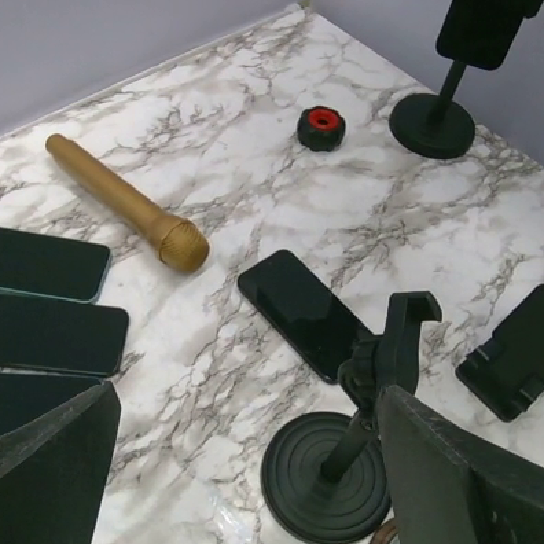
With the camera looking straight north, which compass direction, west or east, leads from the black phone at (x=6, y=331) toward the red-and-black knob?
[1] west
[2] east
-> 2
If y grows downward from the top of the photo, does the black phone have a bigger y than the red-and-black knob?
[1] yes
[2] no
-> 1
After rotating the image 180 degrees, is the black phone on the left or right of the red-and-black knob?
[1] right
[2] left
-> 1
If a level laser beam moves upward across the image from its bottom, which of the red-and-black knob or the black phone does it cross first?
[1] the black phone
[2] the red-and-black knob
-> 1
